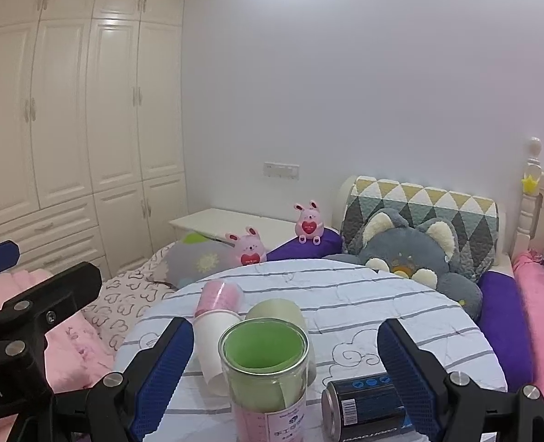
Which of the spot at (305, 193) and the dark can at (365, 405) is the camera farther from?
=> spot at (305, 193)
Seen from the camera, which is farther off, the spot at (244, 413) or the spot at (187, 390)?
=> spot at (187, 390)
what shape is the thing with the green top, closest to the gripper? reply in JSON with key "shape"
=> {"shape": "cylinder"}
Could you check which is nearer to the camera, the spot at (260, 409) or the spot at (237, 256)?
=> spot at (260, 409)
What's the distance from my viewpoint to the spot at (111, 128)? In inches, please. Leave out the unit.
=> 64.9
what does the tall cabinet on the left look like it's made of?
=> It looks like white-painted wood or a similar panel material.
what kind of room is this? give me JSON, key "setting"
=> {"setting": "bedroom"}
